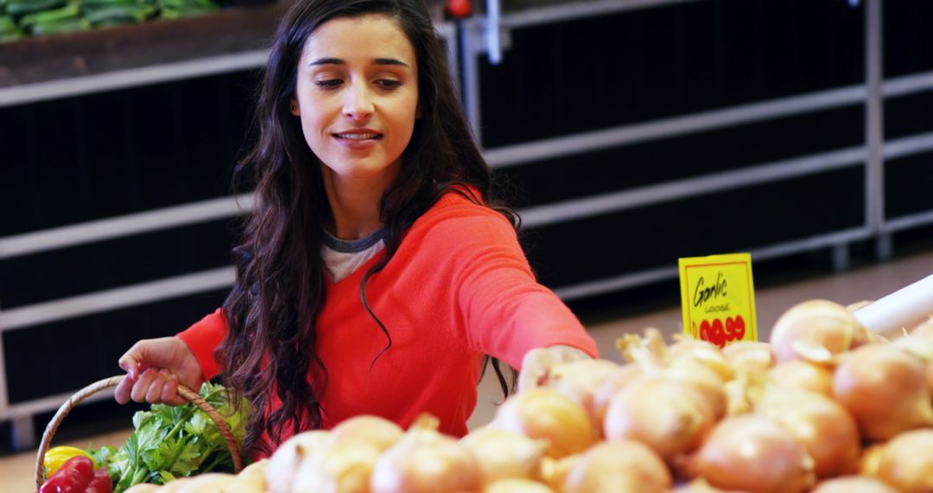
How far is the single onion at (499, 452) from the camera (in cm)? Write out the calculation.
Opposite edges: (463, 443), (545, 444)
True span ~ 5.9 cm
Span in the image = sqrt((545 - 463)**2 + (444 - 443)**2) = 82 px
Focal length ~ 2100 px
Distance from the camera = focal length * true span / span in the image = 2100 * 5.9 / 82 = 151.1 cm
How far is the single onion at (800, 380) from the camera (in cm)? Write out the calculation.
Opposite edges: (769, 371), (831, 381)
True span ~ 4.8 cm
Span in the image = sqrt((831 - 769)**2 + (381 - 371)**2) = 63 px
Distance from the camera = focal length * true span / span in the image = 2100 * 4.8 / 63 = 160.0 cm
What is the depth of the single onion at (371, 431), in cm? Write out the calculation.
Opposite edges: (335, 427), (400, 438)
True span ~ 4.9 cm
Span in the image = sqrt((400 - 335)**2 + (438 - 427)**2) = 66 px
Distance from the camera = focal length * true span / span in the image = 2100 * 4.9 / 66 = 155.9 cm
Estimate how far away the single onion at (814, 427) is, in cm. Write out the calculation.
Opposite edges: (774, 387), (849, 470)
True span ~ 8.2 cm
Span in the image = sqrt((849 - 774)**2 + (470 - 387)**2) = 112 px
Distance from the camera = focal length * true span / span in the image = 2100 * 8.2 / 112 = 153.8 cm
